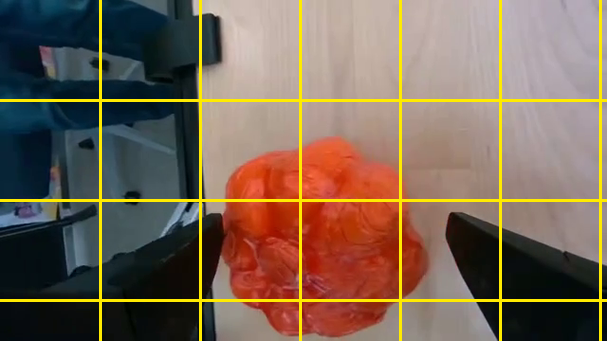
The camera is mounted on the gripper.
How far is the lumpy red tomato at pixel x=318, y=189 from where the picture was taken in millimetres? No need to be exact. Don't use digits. One hundred millimetres
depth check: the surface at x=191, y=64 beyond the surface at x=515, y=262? Yes
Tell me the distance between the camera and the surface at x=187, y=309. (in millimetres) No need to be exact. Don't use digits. Eighty-one millimetres
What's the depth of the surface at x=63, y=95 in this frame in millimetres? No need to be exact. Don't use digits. Seven hundred forty-two millimetres
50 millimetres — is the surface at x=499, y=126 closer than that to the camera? No
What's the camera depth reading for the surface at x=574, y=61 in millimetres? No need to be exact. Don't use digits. One hundred seven millimetres
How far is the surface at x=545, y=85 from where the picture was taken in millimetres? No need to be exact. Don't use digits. One hundred eleven millimetres
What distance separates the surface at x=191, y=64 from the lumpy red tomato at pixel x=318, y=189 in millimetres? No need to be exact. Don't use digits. One hundred sixteen millimetres
